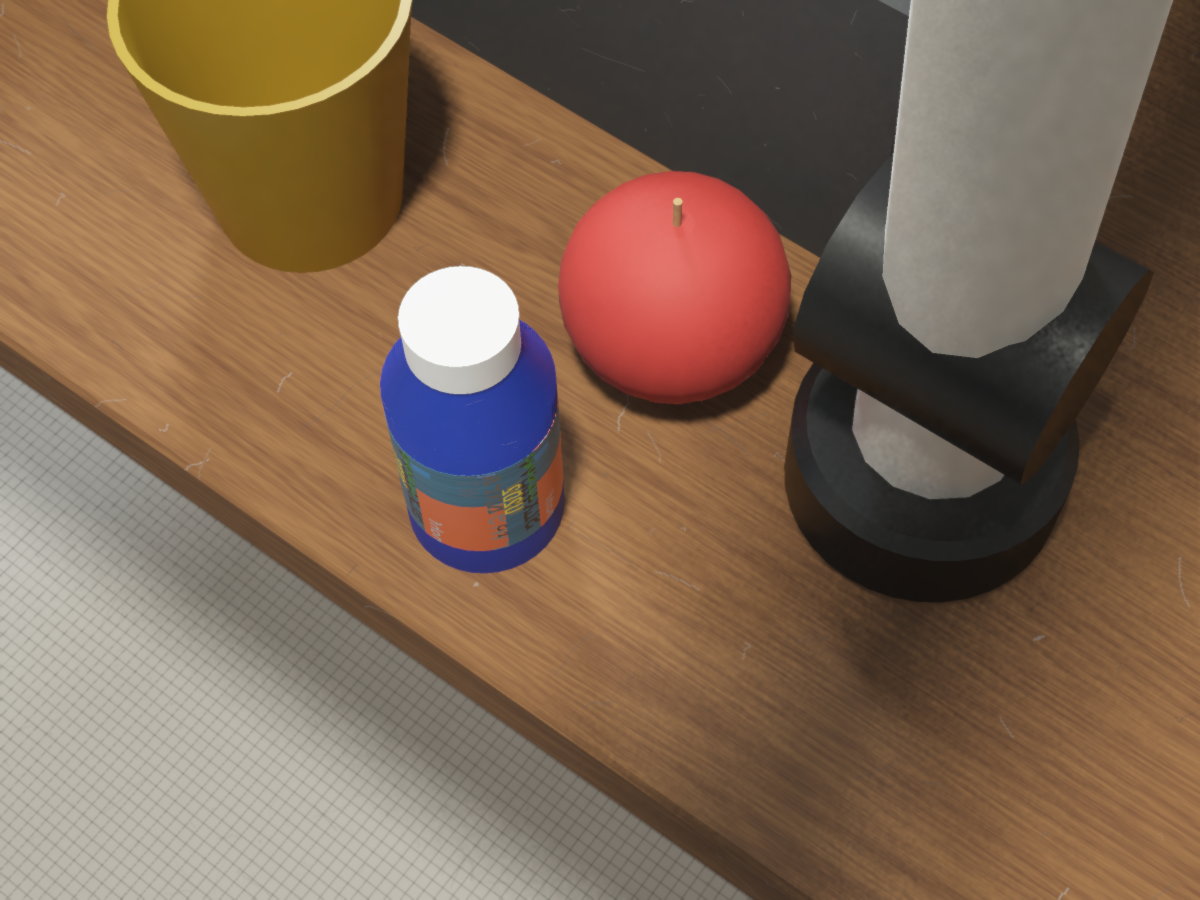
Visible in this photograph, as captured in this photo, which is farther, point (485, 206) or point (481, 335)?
point (485, 206)

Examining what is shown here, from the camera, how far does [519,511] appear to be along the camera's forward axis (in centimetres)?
49.5

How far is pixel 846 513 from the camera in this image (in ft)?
1.615

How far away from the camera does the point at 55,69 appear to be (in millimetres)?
620

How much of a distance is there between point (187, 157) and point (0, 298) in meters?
0.092

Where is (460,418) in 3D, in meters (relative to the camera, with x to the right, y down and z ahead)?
(-0.036, -0.008, 0.455)

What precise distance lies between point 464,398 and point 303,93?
7.26 inches

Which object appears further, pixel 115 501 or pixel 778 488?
pixel 115 501

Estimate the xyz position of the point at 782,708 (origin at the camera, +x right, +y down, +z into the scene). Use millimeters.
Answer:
(51, 72, 500)

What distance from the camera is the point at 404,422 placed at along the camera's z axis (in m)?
0.463

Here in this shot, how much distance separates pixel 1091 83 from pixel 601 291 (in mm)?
202

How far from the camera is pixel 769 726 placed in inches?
19.58

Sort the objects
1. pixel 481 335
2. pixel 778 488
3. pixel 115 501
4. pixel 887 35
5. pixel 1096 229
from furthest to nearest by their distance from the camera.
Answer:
pixel 115 501
pixel 778 488
pixel 887 35
pixel 481 335
pixel 1096 229

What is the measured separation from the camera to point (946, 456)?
18.56 inches

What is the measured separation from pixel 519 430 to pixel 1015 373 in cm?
12.6

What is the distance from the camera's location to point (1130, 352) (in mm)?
556

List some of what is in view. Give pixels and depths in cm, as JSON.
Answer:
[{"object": "bottle", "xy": [474, 423], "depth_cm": 45.6}]

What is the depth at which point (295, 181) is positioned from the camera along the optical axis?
52.3 cm
